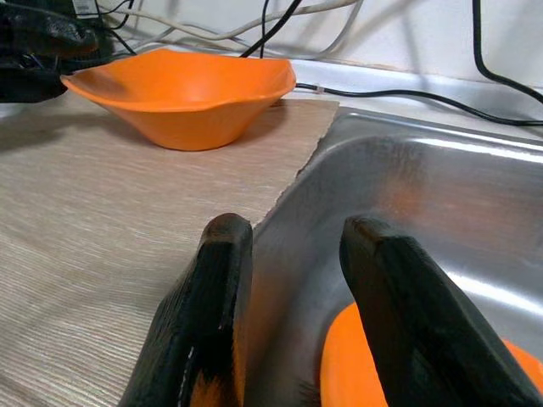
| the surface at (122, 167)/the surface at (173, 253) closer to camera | the surface at (173, 253) |
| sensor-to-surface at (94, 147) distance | 10.8 inches |
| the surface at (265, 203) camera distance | 8.2 inches |
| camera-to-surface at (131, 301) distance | 5.4 inches |
